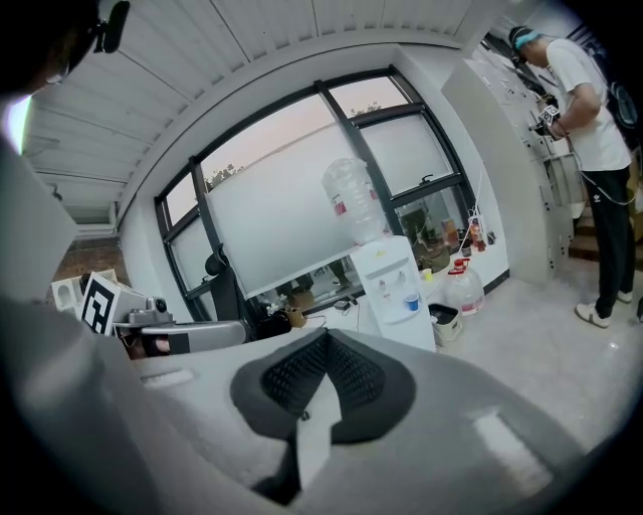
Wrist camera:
- Measure how far pixel 254,179 and the blue cup located at 410,301 are from each other.
(a) 7.75 m
(b) 3.61 m
(c) 1.68 m
- c
- Measure pixel 260,219 to pixel 425,187, straight line.
(a) 2.82 m
(b) 8.66 m
(c) 1.61 m
(d) 4.94 m
- c
- What's the distance to the blue cup located at 410,301 from the camera position?
(a) 0.40 m
(b) 0.72 m
- b
- the depth at pixel 260,219?
(a) 2.77 m
(b) 1.42 m
- b
- Pick the nearer of pixel 425,187 and pixel 254,179.
(a) pixel 254,179
(b) pixel 425,187
- b
- How much farther away does pixel 214,211 sit than pixel 329,113?
(a) 0.54 m
(b) 0.37 m
(c) 0.17 m
(d) 0.25 m
- d
- Can you tell if pixel 190,215 is more than 0.7 m away from the camera?
(a) Yes
(b) No
- a
- Find the distance between pixel 250,278 and the camera.
(a) 3.00 m
(b) 1.53 m
(c) 2.14 m
(d) 4.21 m
- b
